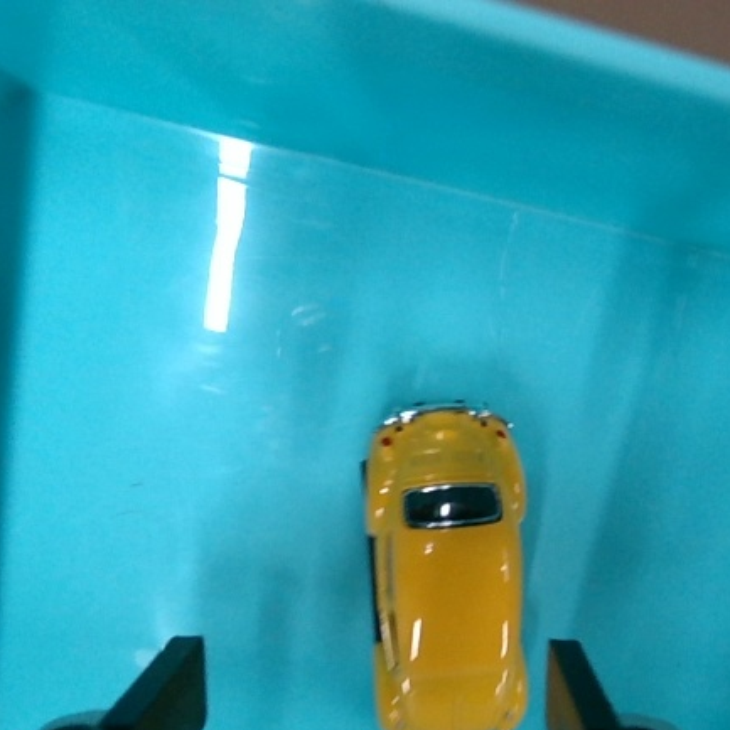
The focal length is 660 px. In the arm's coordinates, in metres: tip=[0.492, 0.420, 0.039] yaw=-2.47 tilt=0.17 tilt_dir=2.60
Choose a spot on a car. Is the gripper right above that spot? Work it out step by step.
Car: at (445, 597)
Going straight down, the gripper lands at: (377, 645)
Gap right in the picture ≈ 0.018 m
Gap up in the picture ≈ 0.016 m
Picture right, in the arm's axes = (cos(yaw), sin(yaw)) = (cos(-2.47), sin(-2.47)) = (-0.783, -0.622)
Picture up, in the arm's axes = (-sin(yaw), cos(yaw)) = (0.622, -0.783)
Move = gap right × picture right + gap up × picture up = 0.018 × (-0.783, -0.622) + 0.016 × (0.622, -0.783) = (-0.004, -0.024) m
New position = tip + move = (0.492, 0.420) + (-0.004, -0.024) = (0.488, 0.396) m
Distance to move = √((-0.004)² + (-0.024)²) = 0.024 m
Lined up (within 0.02 m)? 0.024 ≥ 0.02, so no
